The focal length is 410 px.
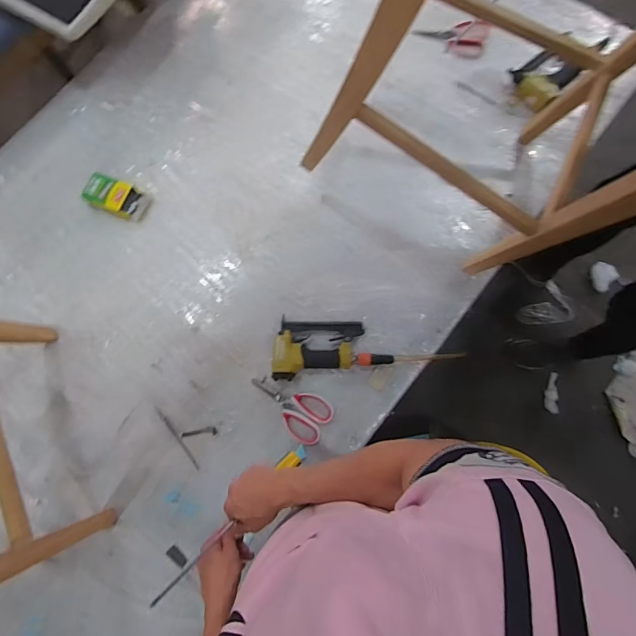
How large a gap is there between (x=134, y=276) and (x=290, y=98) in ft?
1.965

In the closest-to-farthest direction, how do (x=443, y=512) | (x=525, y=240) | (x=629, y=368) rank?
1. (x=443, y=512)
2. (x=525, y=240)
3. (x=629, y=368)

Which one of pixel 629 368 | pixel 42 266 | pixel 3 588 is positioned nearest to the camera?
pixel 3 588

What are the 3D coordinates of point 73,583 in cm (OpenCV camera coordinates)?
(-48.1, 52.0, 80.0)

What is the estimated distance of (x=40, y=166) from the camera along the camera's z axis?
1.044m

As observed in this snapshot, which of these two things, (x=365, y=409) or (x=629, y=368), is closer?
(x=365, y=409)

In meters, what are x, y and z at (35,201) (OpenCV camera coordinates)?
(-0.716, -0.297, 1.011)

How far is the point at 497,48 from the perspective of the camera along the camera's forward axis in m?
0.995

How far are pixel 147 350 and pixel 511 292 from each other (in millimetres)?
1201

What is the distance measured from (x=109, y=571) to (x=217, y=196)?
2.730 feet

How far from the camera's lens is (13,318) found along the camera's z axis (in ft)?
3.005

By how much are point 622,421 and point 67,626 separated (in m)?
1.650

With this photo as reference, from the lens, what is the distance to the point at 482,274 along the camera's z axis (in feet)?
3.048

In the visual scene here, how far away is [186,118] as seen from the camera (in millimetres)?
1046

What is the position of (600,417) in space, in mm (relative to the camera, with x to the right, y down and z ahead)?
(955, 335, 1415)

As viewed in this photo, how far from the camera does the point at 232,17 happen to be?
1142 millimetres

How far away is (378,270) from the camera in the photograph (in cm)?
93.0

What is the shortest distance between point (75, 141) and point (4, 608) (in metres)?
1.075

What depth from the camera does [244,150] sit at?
1.013 m

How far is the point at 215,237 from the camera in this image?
3.129ft

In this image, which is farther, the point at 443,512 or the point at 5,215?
the point at 5,215

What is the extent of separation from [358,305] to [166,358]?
1.466 ft

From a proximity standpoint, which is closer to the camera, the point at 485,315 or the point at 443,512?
the point at 443,512
